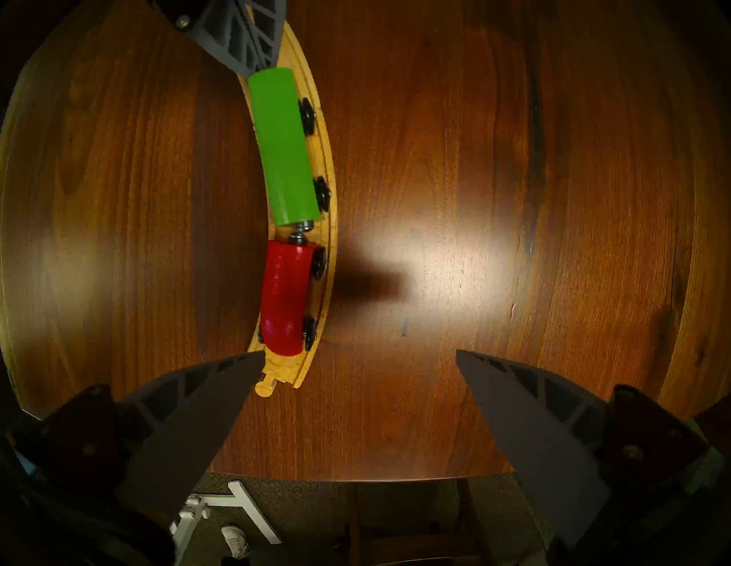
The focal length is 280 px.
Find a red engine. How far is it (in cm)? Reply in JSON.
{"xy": [284, 296], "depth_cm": 13.5}
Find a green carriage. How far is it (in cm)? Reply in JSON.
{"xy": [282, 145], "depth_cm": 11.9}
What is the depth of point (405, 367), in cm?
18.9
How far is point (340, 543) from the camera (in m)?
1.182
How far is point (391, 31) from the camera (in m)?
0.150
